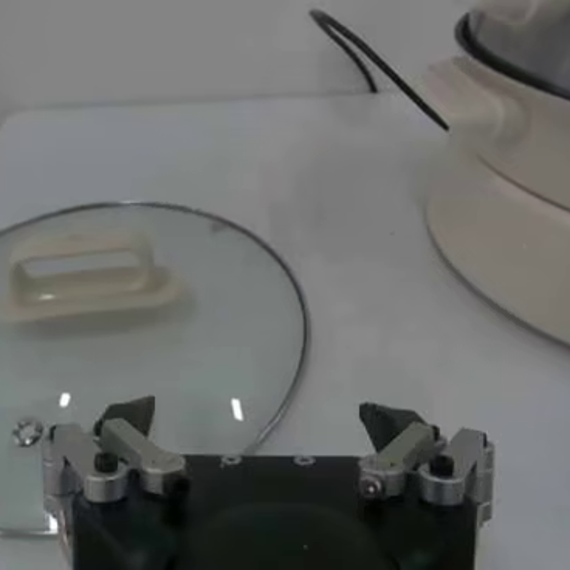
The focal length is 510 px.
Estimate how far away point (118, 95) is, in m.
0.62
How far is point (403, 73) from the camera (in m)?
0.63
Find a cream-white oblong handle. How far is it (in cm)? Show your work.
Pixel: (482, 113)
Edge pixels: (450, 133), (487, 85)
Span in the image = sqrt((487 - 450)^2 + (133 - 85)^2) = 61 px
Physical span ≈ 3.4 cm
Depth = focal length * physical span / span in the image = 510 * 3.4 / 61 = 28.4 cm
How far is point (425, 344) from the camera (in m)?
0.33
